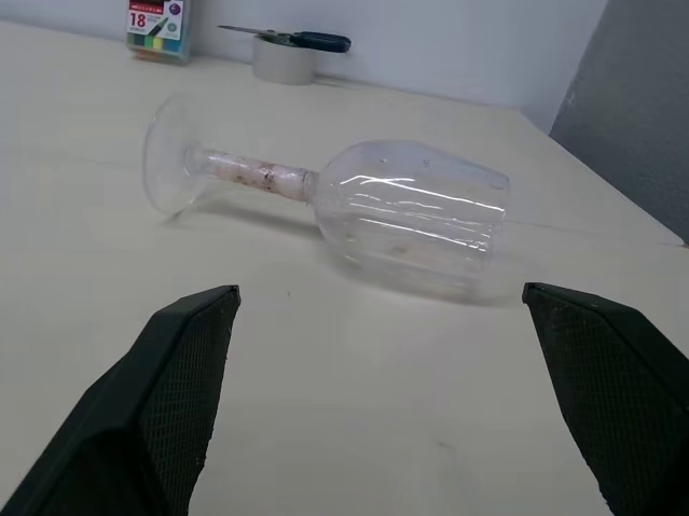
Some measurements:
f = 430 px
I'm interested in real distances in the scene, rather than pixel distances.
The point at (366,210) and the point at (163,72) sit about 0.43 meters from each other.
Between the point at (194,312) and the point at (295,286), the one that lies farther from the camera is the point at (295,286).
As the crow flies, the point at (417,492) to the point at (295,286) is 0.11 meters.
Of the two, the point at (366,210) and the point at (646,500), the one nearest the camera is the point at (646,500).
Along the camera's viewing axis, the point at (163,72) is 0.52 meters out.
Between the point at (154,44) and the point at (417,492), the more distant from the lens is the point at (154,44).
